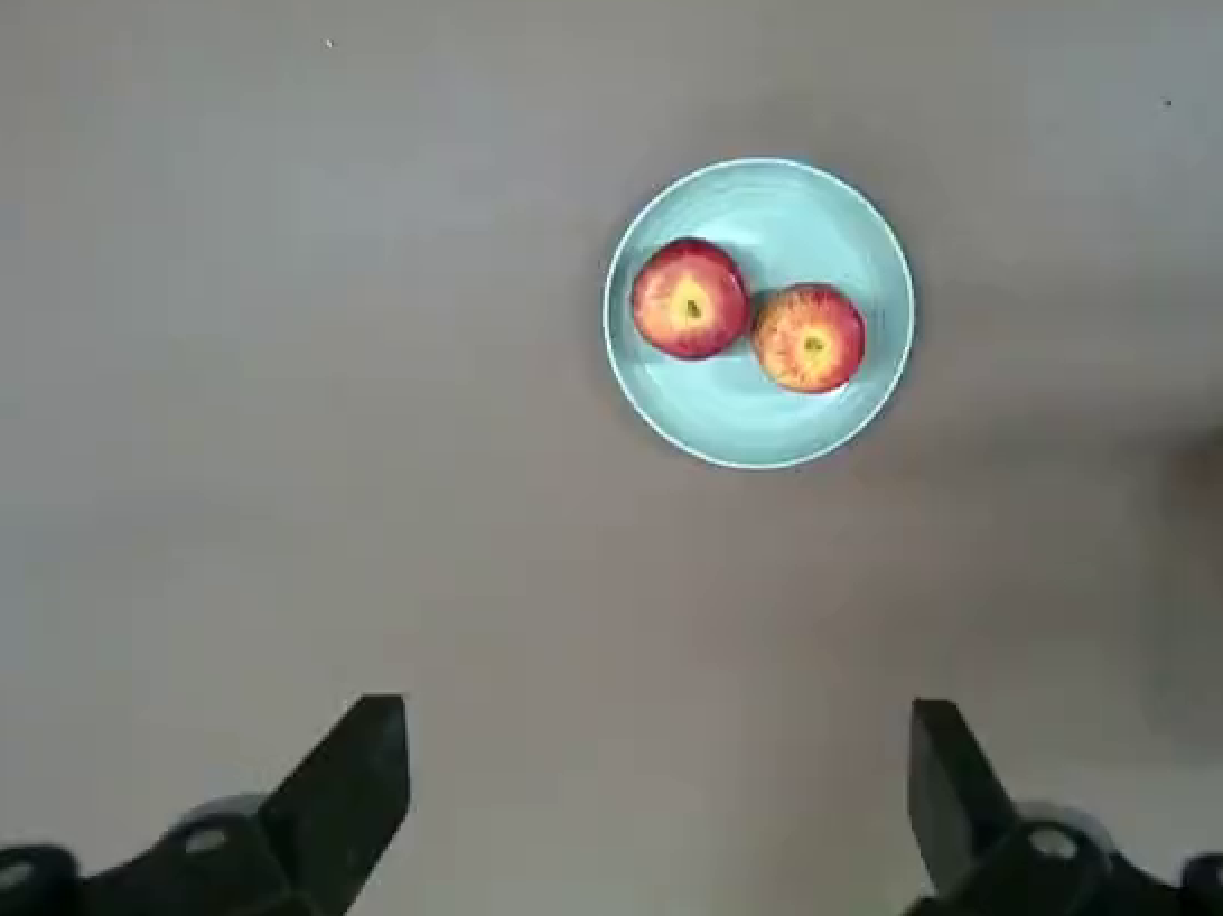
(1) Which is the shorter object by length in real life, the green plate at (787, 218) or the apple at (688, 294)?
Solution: apple
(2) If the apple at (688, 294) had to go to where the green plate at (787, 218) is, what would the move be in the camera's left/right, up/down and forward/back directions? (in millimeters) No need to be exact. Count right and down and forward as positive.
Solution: [63, -58, 54]
